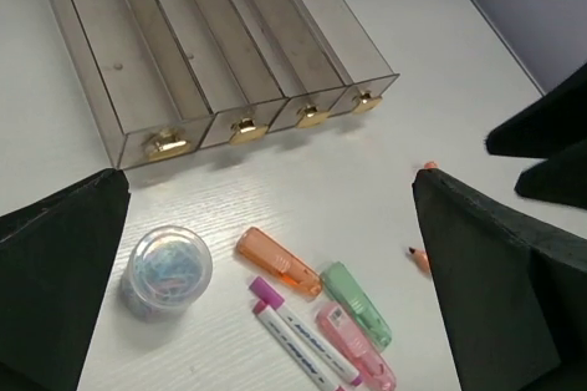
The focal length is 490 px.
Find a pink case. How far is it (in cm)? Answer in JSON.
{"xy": [336, 324], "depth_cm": 41.6}
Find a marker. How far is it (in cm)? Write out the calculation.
Position in the image: (264, 292)
Opposite edges: (253, 281), (358, 382)
Apparent size = √((358 - 253)² + (382 - 281)²) = 146 px
True size ≈ 12.0 cm
Distance from the camera = focal length × true size / apparent size = 490 × 12.0 / 146 = 40.3 cm
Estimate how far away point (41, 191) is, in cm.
38.2
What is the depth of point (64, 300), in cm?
11.0
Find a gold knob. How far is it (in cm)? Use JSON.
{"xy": [248, 131], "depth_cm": 45.6}
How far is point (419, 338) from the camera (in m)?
0.452
